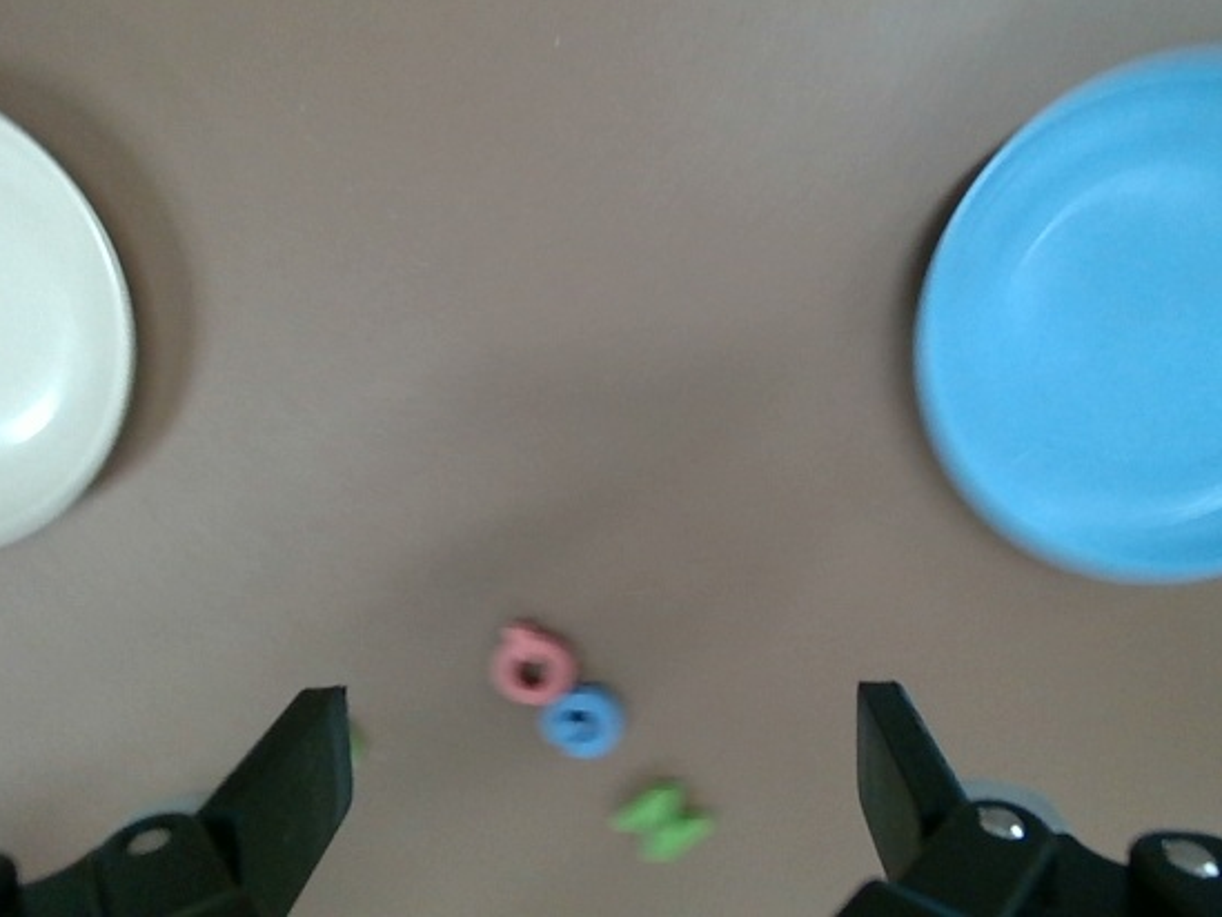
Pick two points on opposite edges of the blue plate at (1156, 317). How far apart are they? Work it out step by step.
Real size ≈ 20.0 cm
Edges: (1139, 61), (1139, 579)
Size in the image = 579 − 61 = 518 px
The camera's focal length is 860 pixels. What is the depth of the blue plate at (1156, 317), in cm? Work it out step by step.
Depth = focal length × real size / size in the image = 860 × 20.0 / 518 = 33.2 cm
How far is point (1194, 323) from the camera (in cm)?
34.3
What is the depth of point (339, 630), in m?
0.396
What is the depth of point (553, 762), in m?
0.402
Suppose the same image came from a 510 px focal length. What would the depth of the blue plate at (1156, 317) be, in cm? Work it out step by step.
Depth = focal length × real size / size in the image = 510 × 20.0 / 518 = 19.7 cm
